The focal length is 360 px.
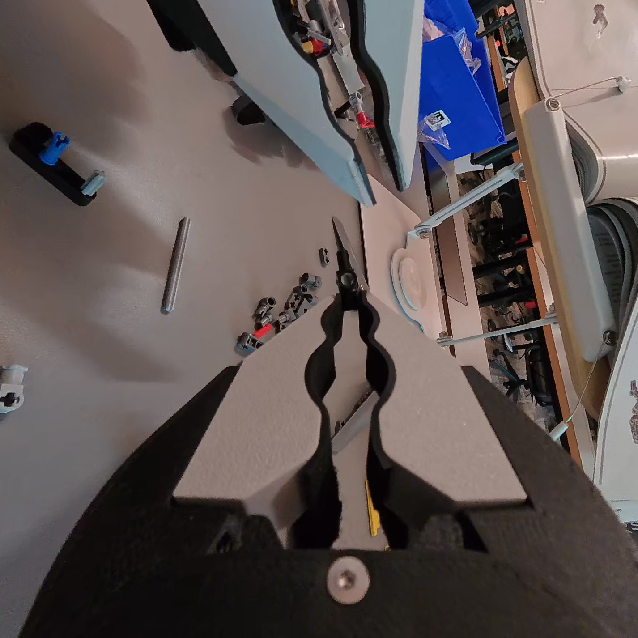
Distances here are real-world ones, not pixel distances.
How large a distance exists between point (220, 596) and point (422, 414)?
0.162 ft

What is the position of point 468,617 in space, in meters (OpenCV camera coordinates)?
(0.019, 0.038, 0.043)

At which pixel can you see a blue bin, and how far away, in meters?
(452, 55), 0.435 meters

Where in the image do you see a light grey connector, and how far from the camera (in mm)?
[8,389], 133 mm

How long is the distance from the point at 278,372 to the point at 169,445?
0.029 m

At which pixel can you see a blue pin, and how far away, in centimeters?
(57,146), 15.2 centimeters

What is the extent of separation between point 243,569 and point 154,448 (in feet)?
0.112

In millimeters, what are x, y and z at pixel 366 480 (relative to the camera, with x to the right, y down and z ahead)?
(39, 128, 277)

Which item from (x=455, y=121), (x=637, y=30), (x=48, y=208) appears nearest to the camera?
(x=48, y=208)

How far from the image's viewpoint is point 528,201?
1.599 metres

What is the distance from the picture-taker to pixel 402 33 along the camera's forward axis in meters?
0.114

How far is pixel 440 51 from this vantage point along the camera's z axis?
16.92 inches

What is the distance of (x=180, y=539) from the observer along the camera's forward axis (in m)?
0.059

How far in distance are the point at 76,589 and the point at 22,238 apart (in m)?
0.146

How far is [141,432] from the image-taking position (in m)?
0.168

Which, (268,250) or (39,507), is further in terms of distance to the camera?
(268,250)

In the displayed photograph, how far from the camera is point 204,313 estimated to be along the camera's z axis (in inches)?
8.16

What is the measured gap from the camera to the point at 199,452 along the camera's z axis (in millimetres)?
73

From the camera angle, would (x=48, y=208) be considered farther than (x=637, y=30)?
No

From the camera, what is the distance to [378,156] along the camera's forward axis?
1.397 feet
